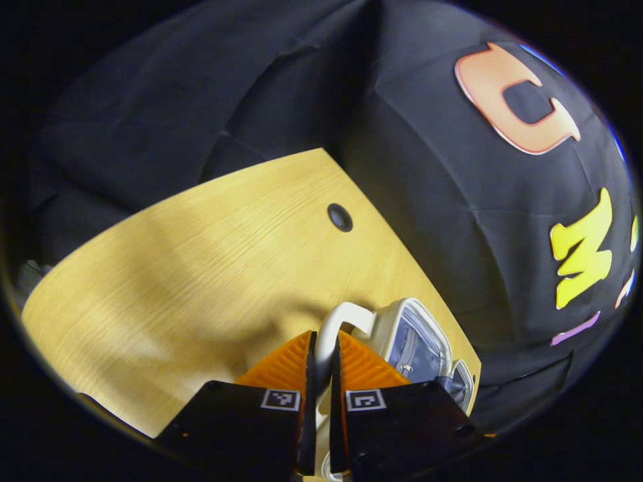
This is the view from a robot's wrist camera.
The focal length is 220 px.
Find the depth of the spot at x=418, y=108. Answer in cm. 26.2 cm.
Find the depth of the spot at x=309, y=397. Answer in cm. 6.6 cm.
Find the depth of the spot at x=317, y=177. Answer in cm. 31.5 cm.
